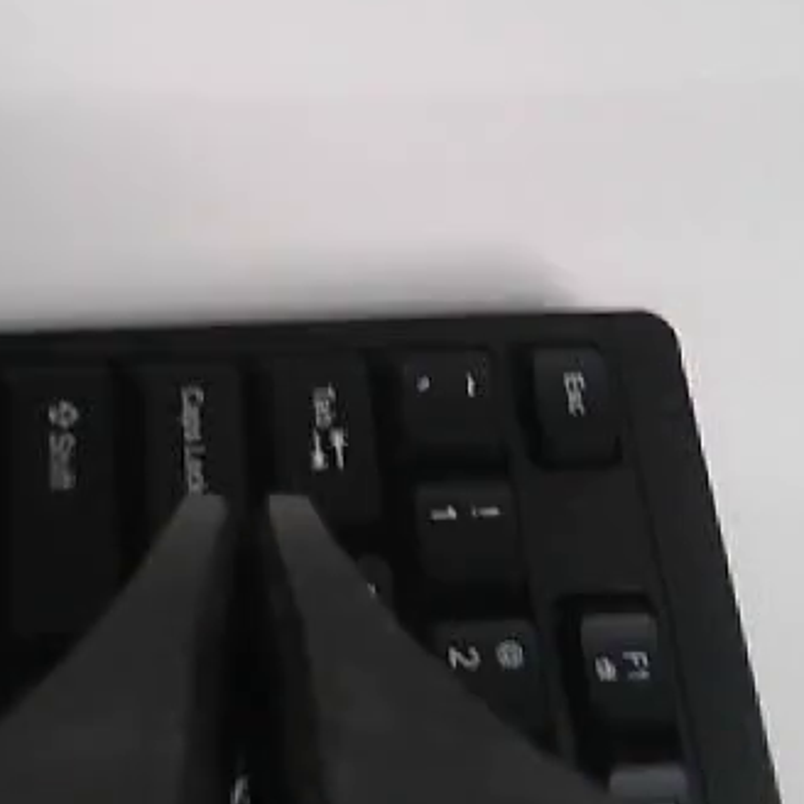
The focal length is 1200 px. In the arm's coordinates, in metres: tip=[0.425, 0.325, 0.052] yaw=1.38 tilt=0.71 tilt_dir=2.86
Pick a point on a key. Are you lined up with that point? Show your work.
Key: at (64, 542)
Where the gripper would land if it went straight down: (194, 682)
Gap right in the image ≈ -0.020 m
Gap up in the image ≈ 0.017 m
Image right, in the arm's axes = (cos(yaw), sin(yaw)) = (cos(1.38), sin(1.38)) = (0.190, 0.982)
Image up, in the arm's axes = (-sin(yaw), cos(yaw)) = (-0.982, 0.190)
Move = gap right × image right + gap up × image up = -0.020 × (0.190, 0.982) + 0.017 × (-0.982, 0.190) = (-0.020, -0.016) m
Goal = tip + move = (0.425, 0.325) + (-0.020, -0.016) = (0.405, 0.309) m
Distance to move = √((-0.020)² + (-0.016)²) = 0.026 m
Lined up (within 0.02 m)? 0.026 ≥ 0.02, so no
